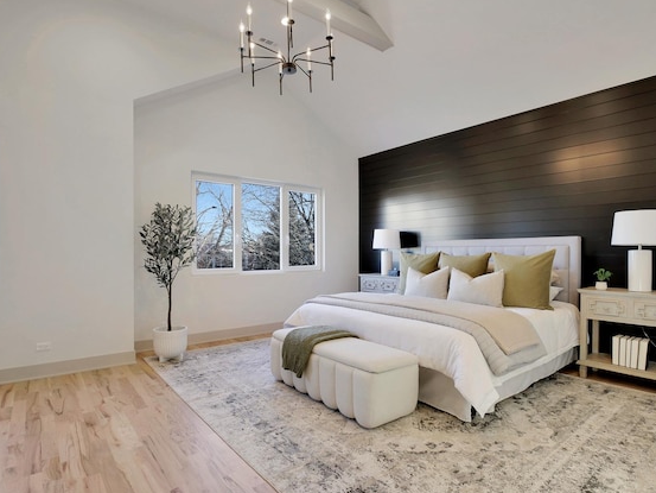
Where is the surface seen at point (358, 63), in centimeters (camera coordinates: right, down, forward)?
(37, -218, 463)

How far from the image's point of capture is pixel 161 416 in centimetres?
270

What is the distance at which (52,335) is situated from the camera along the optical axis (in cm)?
356

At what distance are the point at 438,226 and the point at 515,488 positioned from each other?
3691 mm

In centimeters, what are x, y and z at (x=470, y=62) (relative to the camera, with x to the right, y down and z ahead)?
(146, -189, 397)

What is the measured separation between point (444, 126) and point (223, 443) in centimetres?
434

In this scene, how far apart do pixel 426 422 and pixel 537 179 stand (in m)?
2.97

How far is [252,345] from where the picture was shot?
4586 millimetres

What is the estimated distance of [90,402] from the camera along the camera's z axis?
2.93 m

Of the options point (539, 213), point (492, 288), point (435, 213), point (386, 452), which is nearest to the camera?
point (386, 452)

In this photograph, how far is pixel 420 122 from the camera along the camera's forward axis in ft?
16.7

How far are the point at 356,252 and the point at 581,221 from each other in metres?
3.31

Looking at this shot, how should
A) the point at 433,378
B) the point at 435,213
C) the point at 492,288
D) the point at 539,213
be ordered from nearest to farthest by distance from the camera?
the point at 433,378, the point at 492,288, the point at 539,213, the point at 435,213

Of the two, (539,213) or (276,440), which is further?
(539,213)

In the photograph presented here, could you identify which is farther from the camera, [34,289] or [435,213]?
[435,213]

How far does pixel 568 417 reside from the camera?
262cm

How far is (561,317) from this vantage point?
333 cm

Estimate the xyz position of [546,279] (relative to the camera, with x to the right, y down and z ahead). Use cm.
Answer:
(195, 30, 344)

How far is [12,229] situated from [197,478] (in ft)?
9.30

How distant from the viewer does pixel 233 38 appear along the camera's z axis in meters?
4.48

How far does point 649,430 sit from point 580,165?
8.14 ft

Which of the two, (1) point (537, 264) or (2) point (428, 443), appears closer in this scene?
(2) point (428, 443)

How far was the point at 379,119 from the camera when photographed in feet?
17.6
